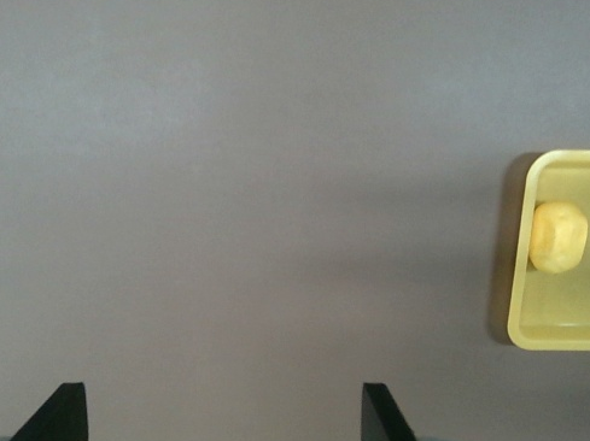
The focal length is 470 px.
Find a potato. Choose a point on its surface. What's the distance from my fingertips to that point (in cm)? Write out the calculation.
Where the fingertips would meet: at (225, 414), depth: about 16.4 cm
Potato: at (558, 237), depth: about 54.8 cm
Ahead = object depth - fingertip depth = 54.8 - 16.4 = 38.4 cm
Right of the fingertips: about 36.9 cm
Down from the fingertips: about -6.2 cm
Distance = sqrt(ahead^2 + right^2 + down^2) = sqrt(38.4^2 + 36.9^2 + (-6.2)^2) = 53.6 cm
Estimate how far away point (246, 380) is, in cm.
62.7
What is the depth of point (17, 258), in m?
0.600
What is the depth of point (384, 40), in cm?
54.0
